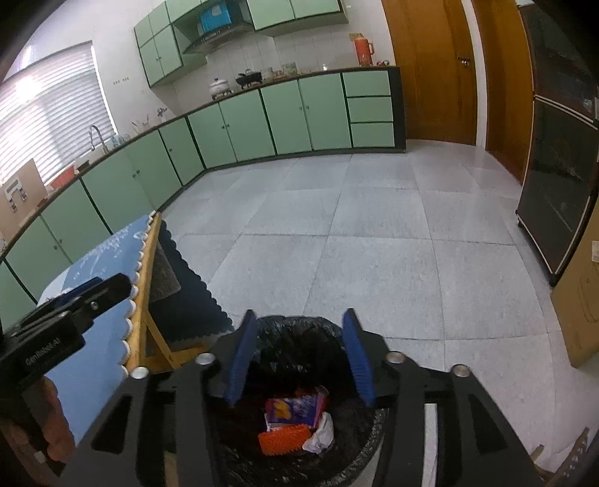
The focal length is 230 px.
Prompt: please estimate depth for the purple-and-red wrapper at (294, 408)
Report lengths in centimeters.
Response: 44.3 centimeters

Prompt: Given the spot at pixel (259, 156) and the crumpled white tissue at (322, 435), return the one farther from the camera.
Response: the spot at pixel (259, 156)

Prompt: Which is the closer of the two, the spot at pixel (480, 191) or the black bag at (300, 330)?
Response: the black bag at (300, 330)

Prompt: Is the spot at pixel (157, 90) farther from the camera than the spot at pixel (333, 438), or is it the other way around?
Response: the spot at pixel (157, 90)

Prompt: Depth check: which is nearer the camera, the spot at pixel (428, 318) or the spot at pixel (438, 81)?
Response: the spot at pixel (428, 318)

Prompt: At what distance from the camera does the spot at pixel (249, 155) appear? Report lengths in centimeters.
Response: 217.7 centimeters

